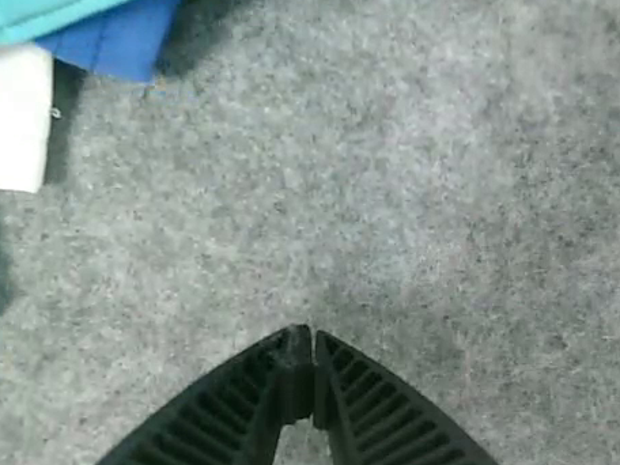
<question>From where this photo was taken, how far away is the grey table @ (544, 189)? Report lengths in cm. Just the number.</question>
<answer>13.8</answer>
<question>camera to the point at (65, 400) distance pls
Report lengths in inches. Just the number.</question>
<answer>5.4</answer>
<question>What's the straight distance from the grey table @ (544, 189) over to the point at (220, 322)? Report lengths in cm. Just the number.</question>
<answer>8.0</answer>
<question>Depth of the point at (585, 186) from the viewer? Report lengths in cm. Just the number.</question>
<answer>13.8</answer>
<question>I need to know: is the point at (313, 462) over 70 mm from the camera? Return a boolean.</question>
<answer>true</answer>
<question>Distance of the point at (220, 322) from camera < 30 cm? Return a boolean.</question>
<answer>true</answer>
